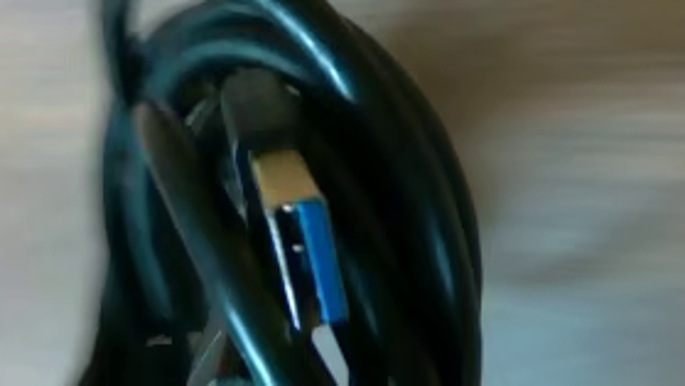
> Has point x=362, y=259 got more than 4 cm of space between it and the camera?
yes
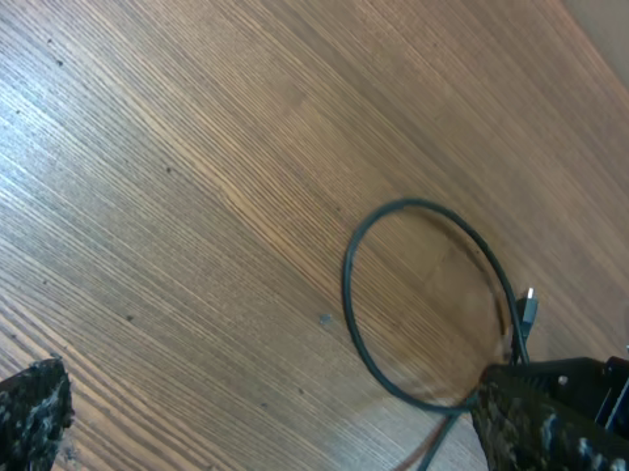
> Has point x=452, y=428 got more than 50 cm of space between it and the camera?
no
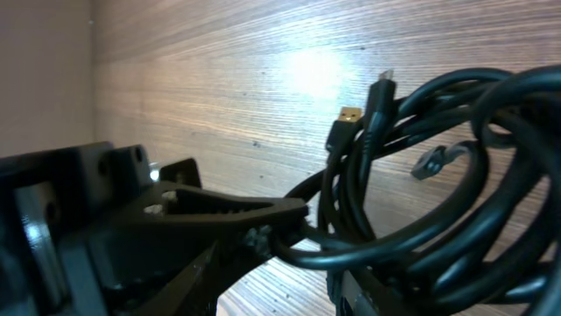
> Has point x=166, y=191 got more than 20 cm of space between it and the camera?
no
